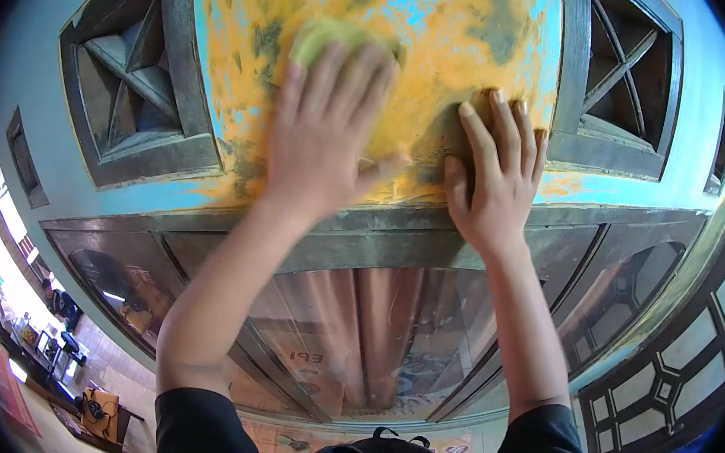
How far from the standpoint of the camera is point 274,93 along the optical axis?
8.17 inches

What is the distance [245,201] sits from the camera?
0.29 meters

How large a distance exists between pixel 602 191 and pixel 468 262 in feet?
0.77

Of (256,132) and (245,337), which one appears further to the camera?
(245,337)

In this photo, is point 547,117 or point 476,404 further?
point 476,404

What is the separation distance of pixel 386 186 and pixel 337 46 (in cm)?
14.9

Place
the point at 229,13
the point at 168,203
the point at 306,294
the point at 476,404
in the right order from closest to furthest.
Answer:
1. the point at 229,13
2. the point at 168,203
3. the point at 306,294
4. the point at 476,404

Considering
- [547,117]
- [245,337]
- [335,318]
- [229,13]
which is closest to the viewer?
[229,13]

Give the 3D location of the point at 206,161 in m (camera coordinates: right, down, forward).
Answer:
(-0.178, -0.074, 0.260)

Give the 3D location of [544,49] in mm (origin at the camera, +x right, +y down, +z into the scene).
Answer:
(174, -167, 164)

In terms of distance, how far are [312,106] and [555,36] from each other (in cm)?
24.9

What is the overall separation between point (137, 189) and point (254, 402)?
2.10 metres

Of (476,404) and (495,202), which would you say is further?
(476,404)

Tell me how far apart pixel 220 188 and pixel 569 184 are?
0.43 meters

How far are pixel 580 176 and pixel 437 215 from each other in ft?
0.67

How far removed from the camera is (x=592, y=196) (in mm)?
263

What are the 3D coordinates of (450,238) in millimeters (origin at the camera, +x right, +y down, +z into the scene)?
(113, 16, 329)

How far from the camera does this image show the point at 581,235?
32.3 centimetres

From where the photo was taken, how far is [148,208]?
30.1cm

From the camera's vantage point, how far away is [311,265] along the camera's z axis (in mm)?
371

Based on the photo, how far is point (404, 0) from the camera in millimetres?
156

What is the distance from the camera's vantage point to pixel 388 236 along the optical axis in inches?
13.06

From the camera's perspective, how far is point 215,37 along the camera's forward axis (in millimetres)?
172
